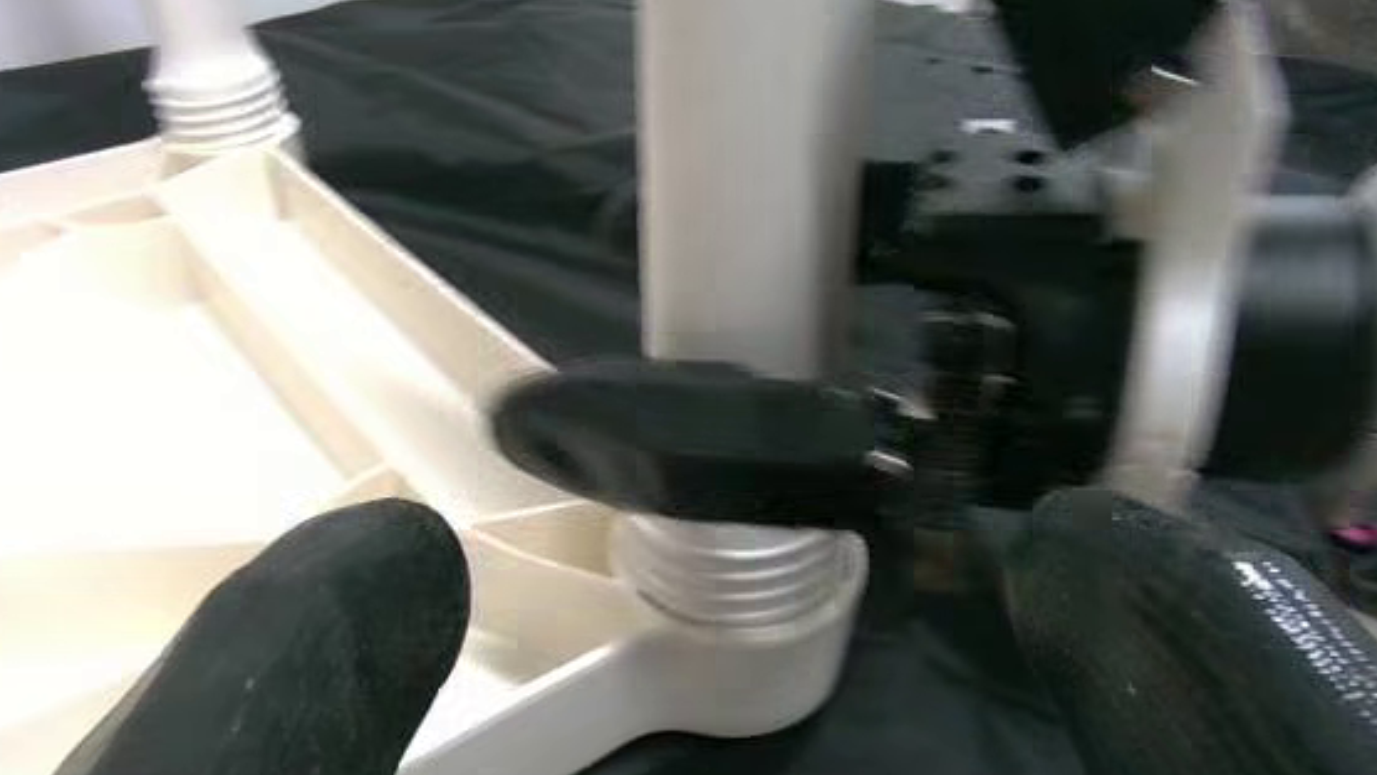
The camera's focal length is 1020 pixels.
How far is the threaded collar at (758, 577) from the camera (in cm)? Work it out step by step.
Actual size ≈ 4.2 cm
Edges: (616, 566), (838, 584)
Apparent size = √((838 - 616)² + (584 - 566)²) = 223 px
Depth = focal length · actual size / apparent size = 1020 · 4.2 / 223 = 19.2 cm
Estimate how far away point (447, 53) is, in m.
0.49
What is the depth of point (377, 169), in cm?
41.1
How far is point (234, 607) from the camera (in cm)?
7.2
